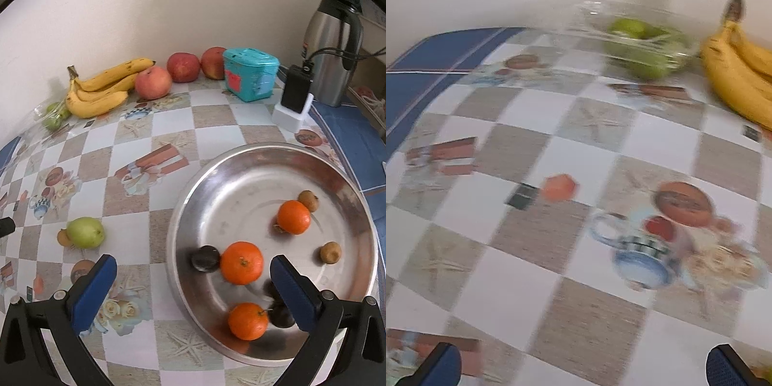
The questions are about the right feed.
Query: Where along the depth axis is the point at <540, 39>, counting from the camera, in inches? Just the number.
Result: 16.8
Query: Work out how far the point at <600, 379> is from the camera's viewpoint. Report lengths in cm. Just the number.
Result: 16.3
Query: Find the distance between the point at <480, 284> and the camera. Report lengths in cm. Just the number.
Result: 20.8
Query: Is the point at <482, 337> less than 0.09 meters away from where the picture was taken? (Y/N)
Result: N
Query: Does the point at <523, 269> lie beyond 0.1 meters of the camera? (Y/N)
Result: Y
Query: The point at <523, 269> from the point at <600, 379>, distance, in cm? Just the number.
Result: 9.7
